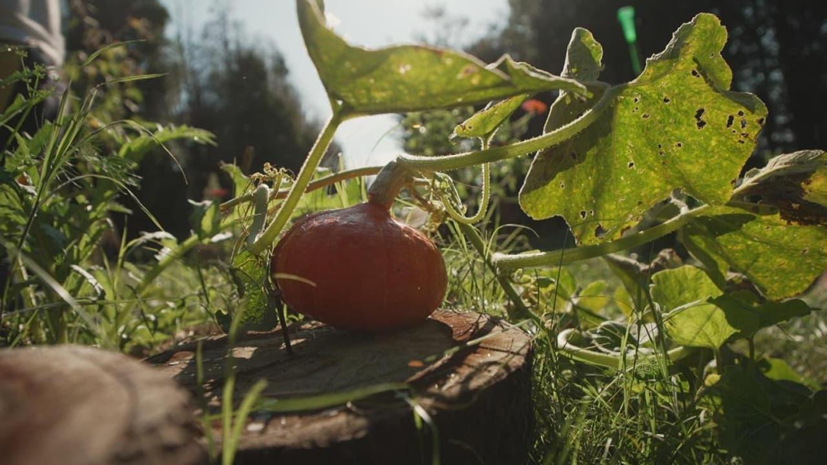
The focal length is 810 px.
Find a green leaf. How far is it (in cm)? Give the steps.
Location: (649, 140)
Endpoints: (534, 217), (731, 73)
Span in pixels = sqrt((731 - 534)^2 + (217 - 73)^2) = 244 px
True span: about 25.5 cm
Distance = focal length * true span / span in pixels = 810 * 25.5 / 244 = 84.7 cm
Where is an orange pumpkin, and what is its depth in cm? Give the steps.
Location: (360, 269)
Endpoints: (274, 256), (446, 284)
Span in pixels = sqrt((446 - 274)^2 + (284 - 256)^2) = 174 px
True span: about 15.9 cm
Distance = focal length * true span / span in pixels = 810 * 15.9 / 174 = 74.0 cm
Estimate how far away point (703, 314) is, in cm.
81.4
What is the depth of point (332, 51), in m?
0.607
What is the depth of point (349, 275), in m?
0.727
